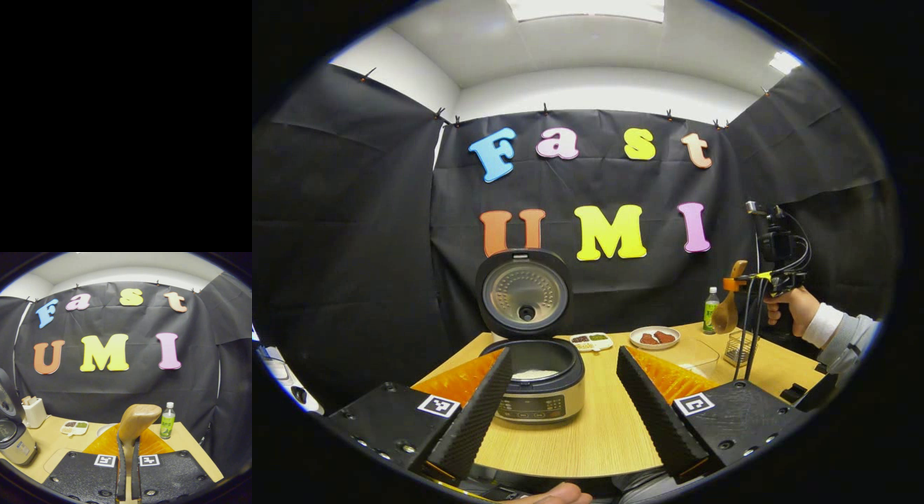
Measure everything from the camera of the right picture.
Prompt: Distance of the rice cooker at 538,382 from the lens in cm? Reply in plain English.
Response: The range from the camera to the rice cooker at 538,382 is 32.0 cm.

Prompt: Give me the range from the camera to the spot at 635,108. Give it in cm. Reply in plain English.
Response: The spot at 635,108 has a depth from the camera of 106.9 cm.

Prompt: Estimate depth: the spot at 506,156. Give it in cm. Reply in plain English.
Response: The distance between the lens and the spot at 506,156 is 100.7 cm.

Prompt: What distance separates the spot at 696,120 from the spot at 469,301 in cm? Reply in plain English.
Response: The direct distance between the spot at 696,120 and the spot at 469,301 works out to 178.0 cm.

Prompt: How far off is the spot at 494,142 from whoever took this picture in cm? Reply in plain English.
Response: The distance between the lens and the spot at 494,142 is 100.6 cm.

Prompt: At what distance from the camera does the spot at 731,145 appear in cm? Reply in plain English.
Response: Relative to the camera, the spot at 731,145 sits at a depth of 95.5 cm.

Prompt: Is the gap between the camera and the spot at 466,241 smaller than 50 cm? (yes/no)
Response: No

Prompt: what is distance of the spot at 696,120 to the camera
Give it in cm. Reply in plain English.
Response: The spot at 696,120 appears at a camera distance of 108.9 cm.

